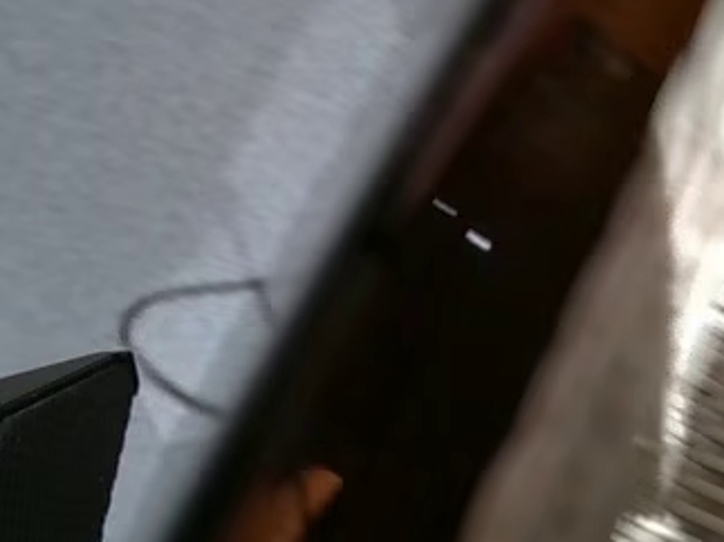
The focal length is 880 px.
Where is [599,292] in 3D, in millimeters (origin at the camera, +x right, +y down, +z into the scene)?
(31, 3, 111)

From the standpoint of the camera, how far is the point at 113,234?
50.3 cm

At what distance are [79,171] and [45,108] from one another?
43 millimetres

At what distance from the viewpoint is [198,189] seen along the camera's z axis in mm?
507

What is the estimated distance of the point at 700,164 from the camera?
109 millimetres

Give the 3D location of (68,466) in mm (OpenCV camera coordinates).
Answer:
(-31, 21, 93)

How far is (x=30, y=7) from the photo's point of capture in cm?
52.6

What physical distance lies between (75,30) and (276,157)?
0.462 feet

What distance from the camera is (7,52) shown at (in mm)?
522

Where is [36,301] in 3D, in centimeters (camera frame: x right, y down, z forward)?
(-18.0, 1.7, 49.8)

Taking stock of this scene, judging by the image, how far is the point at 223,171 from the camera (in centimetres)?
50.8

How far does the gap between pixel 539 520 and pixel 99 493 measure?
52 millimetres

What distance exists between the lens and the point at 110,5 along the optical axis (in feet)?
1.722

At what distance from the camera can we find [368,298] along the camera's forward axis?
0.180 m

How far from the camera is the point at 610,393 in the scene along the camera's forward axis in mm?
107
